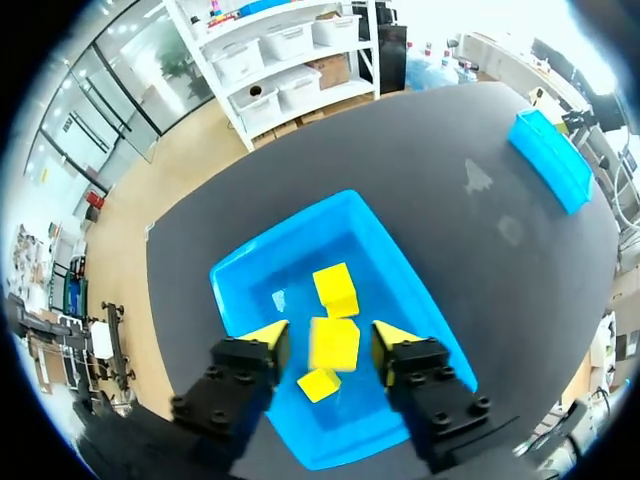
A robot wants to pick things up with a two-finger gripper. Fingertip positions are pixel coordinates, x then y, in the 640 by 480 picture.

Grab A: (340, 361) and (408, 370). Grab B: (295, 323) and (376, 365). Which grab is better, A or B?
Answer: B

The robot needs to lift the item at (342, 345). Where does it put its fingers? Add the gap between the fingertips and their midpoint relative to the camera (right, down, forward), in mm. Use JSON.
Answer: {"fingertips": [[305, 338], [374, 342]], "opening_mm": 51, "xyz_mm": [7, 71, 143]}

